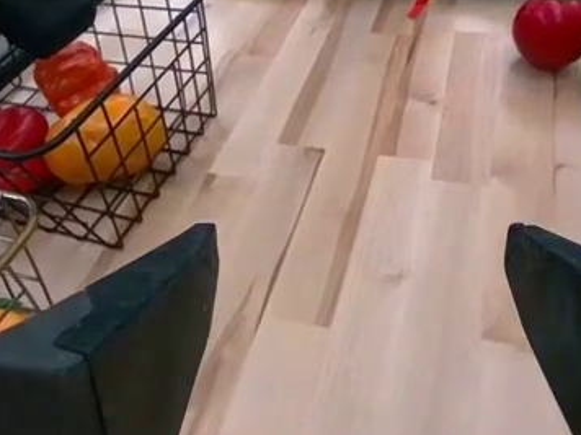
Input: For someone facing the lens head-on, which arm, left or right, would have to reach across their body to touch the tomato at (557, 23)?
Output: right
Input: From the viewpoint of someone looking back toward the camera, is the tomato at (557, 23) on their right or left?
Output: left
Input: To reach the red pepper at (2, 129) from the image centre, should the gripper move towards or away from the image's left edge?
Output: towards
